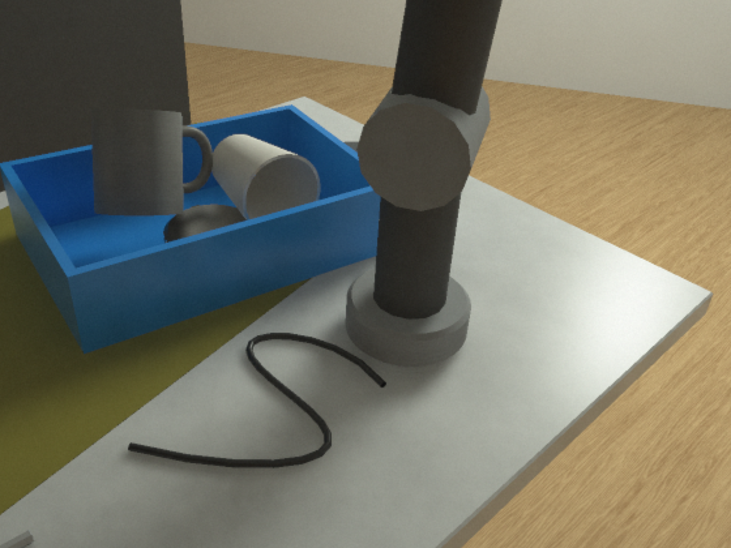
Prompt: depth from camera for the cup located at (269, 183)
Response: About 759 mm.

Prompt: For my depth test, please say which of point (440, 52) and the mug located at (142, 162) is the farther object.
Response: The mug located at (142, 162).

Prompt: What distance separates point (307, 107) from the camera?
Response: About 1027 mm.

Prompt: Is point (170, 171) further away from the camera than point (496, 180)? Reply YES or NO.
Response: NO.

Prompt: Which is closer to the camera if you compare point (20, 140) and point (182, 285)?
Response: Point (182, 285).

